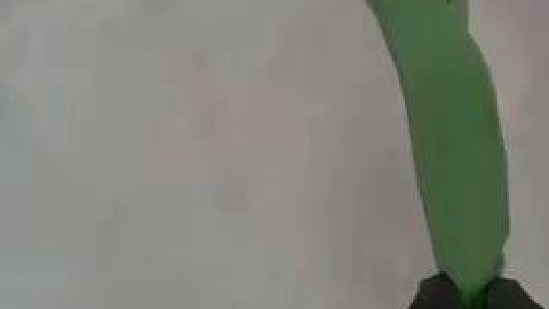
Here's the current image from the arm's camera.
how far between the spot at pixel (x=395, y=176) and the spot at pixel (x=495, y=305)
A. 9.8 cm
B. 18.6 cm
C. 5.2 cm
A

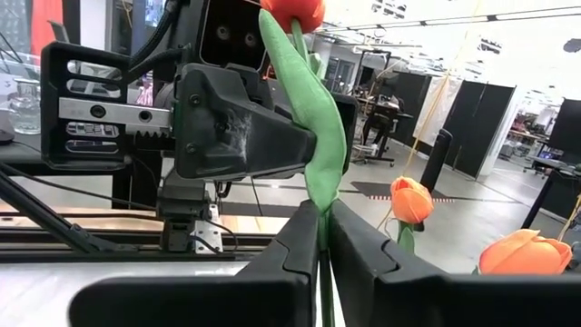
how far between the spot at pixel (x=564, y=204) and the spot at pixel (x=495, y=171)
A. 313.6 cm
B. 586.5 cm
A

